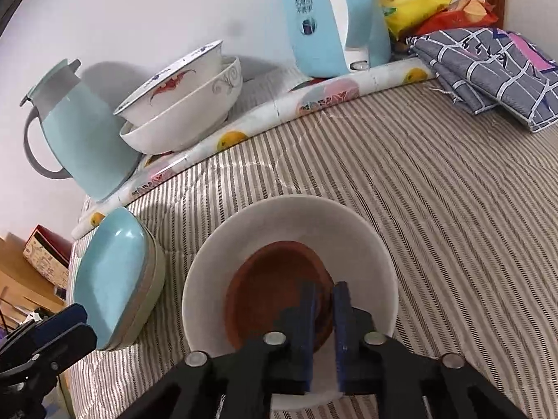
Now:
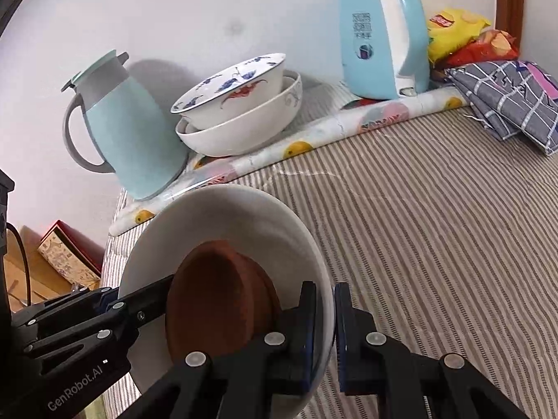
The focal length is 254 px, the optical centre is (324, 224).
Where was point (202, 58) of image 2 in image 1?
[151, 54]
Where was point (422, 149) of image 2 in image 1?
[372, 129]
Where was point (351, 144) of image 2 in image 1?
[290, 129]
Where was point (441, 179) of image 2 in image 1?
[390, 163]
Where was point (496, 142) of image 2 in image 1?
[468, 118]
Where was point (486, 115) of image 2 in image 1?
[454, 86]
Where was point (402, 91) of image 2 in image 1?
[352, 66]
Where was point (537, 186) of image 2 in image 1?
[519, 168]
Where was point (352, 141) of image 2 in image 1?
[291, 125]
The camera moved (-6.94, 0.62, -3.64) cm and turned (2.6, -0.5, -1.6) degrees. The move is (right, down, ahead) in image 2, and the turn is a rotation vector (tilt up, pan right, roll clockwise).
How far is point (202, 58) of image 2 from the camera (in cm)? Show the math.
In image 1: (151, 54)
Lens distortion: too large to triangulate
Depth by eye ≈ 32.7 cm
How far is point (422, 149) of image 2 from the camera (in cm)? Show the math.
In image 1: (372, 129)
Lens distortion: too large to triangulate
Depth by eye ≈ 29.8 cm
